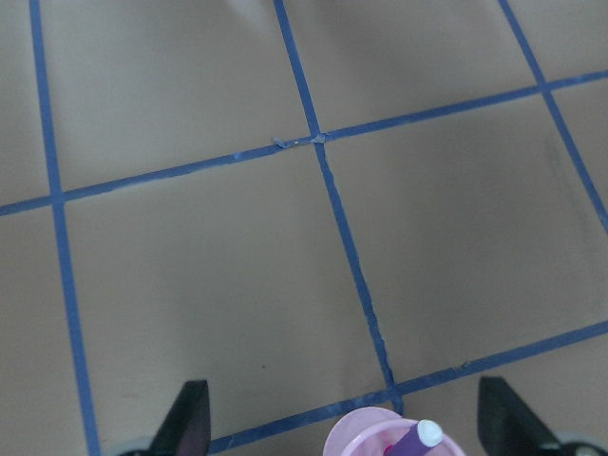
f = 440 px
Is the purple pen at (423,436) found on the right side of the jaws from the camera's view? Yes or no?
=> yes
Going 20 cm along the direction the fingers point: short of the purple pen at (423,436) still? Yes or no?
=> no
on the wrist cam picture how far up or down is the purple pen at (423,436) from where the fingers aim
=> down by 7.4 cm
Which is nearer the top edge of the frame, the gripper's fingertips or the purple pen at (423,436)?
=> the gripper's fingertips
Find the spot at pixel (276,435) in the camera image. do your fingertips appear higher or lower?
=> higher
